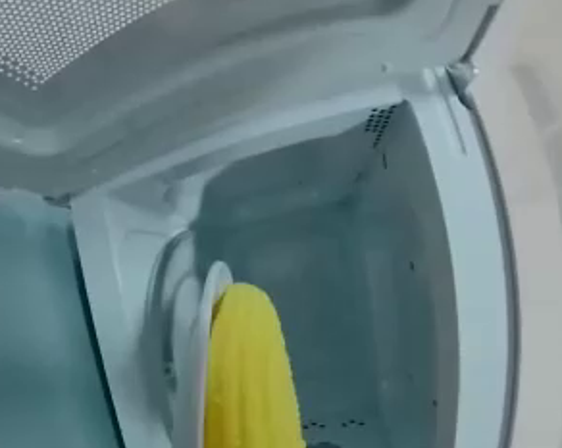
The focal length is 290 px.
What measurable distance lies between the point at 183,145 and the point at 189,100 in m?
0.032

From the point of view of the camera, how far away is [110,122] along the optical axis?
0.134 m

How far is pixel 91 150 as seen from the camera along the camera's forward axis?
0.473ft

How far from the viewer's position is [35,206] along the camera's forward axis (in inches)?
5.81

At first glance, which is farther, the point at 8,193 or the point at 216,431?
the point at 8,193

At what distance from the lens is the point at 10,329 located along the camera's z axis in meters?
0.101

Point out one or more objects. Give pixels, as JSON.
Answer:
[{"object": "corn", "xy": [253, 387]}, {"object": "plate", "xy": [193, 395]}]

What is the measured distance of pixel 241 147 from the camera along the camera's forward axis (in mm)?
187

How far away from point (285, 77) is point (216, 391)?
0.143 metres

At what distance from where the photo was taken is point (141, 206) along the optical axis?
198mm

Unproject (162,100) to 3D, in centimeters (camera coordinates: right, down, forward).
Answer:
(-5.2, -6.2, 13.7)

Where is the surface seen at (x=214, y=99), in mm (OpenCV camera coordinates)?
(-29, -63, 147)

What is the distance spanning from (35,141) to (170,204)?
12.6 cm

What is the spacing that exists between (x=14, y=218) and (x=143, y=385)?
0.135 meters

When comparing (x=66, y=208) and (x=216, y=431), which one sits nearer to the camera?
(x=216, y=431)

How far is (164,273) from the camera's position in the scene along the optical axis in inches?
8.10

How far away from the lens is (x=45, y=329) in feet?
0.406

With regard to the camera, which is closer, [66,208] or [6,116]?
[6,116]
